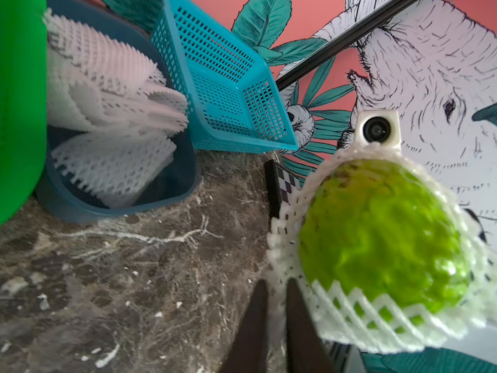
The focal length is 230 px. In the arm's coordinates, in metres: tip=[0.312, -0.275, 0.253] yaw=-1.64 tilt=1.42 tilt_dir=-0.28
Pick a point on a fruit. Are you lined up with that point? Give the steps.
Fruit: pixel (381, 241)
Where the gripper would land if it went straight down: (34, 364)
Error right in the image ≈ 0.005 m
Error up in the image ≈ 0.008 m
Image right, in the arm's axes = (cos(yaw), sin(yaw)) = (cos(-1.64), sin(-1.64)) = (-0.069, -0.998)
Image up, in the arm's axes = (-sin(yaw), cos(yaw)) = (0.998, -0.069)
Move = error right · image right + error up · image up = 0.005 · (-0.069, -0.998) + 0.008 · (0.998, -0.069) = (0.008, -0.006) m
New position = tip + move = (0.312, -0.275) + (0.008, -0.006) = (0.320, -0.281) m
Distance to move = √(0.008² + (-0.006)²) = 0.010 m
Lined up (within 0.02 m)? 0.010 < 0.02, so yes
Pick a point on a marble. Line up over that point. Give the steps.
Marble: pixel (96, 298)
Where the gripper would land if it went straight down: (34, 364)
Error right in the image ≈ 0.019 m
Error up in the image ≈ 0.051 m
Image right, in the arm's axes = (cos(yaw), sin(yaw)) = (cos(-1.64), sin(-1.64)) = (-0.069, -0.998)
Image up, in the arm's axes = (-sin(yaw), cos(yaw)) = (0.998, -0.069)
Move = error right · image right + error up · image up = 0.019 · (-0.069, -0.998) + 0.051 · (0.998, -0.069) = (0.050, -0.022) m
New position = tip + move = (0.312, -0.275) + (0.050, -0.022) = (0.362, -0.297) m
Distance to move = √(0.050² + (-0.022)²) = 0.055 m
Lined up before moving (within 0.02 m)? 0.055 ≥ 0.02, so no
